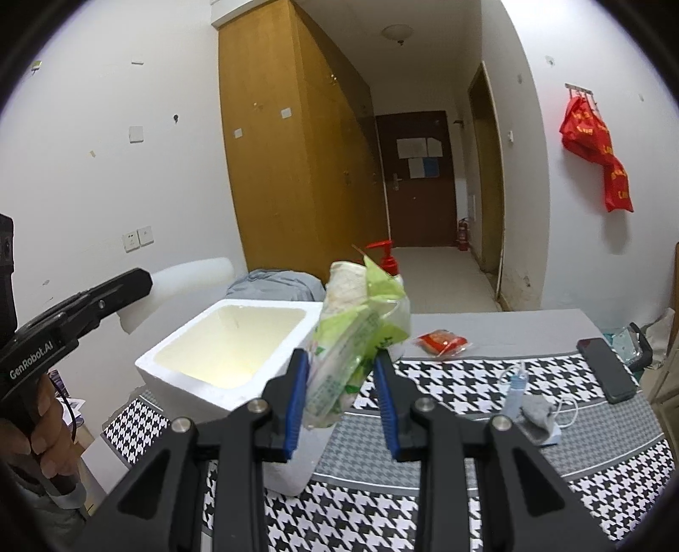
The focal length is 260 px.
closer to viewer the surface at (415, 132) vs the surface at (348, 131) - The surface at (348, 131).
depth reading for the surface at (405, 91) - 2895 mm.
pixel of the red packet - (441, 342)
small bottle pixel - (516, 382)
